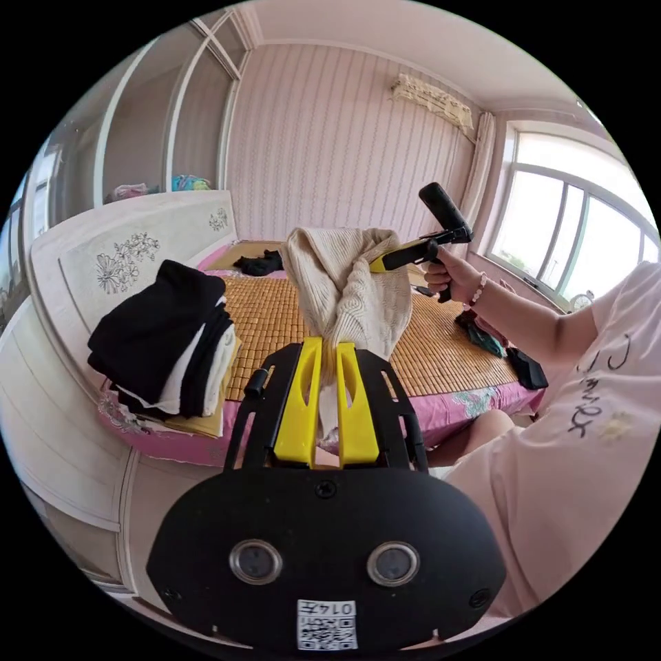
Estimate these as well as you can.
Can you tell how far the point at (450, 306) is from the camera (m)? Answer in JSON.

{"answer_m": 1.418}

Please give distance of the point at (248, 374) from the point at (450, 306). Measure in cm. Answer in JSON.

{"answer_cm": 154.0}

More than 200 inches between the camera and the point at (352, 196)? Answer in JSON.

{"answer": false}

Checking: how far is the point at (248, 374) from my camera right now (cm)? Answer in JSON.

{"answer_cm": 58.4}

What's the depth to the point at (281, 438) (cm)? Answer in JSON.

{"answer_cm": 6.5}

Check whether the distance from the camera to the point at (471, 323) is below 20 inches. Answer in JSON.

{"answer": false}

